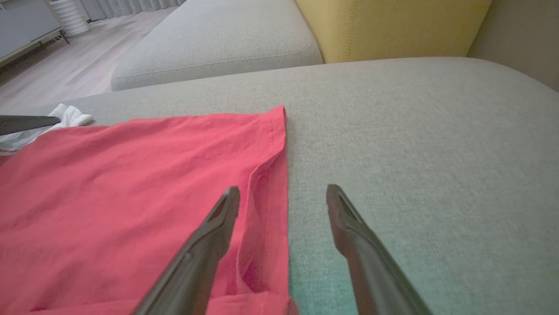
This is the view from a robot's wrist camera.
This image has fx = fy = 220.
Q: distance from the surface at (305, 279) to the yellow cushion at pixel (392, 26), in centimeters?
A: 49.9
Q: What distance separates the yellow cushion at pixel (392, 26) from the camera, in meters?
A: 0.415
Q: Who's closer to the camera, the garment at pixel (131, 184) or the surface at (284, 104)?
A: garment at pixel (131, 184)
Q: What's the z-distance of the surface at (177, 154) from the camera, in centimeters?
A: 21.1
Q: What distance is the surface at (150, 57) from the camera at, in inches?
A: 20.7
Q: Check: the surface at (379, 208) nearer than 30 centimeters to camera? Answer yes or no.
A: yes
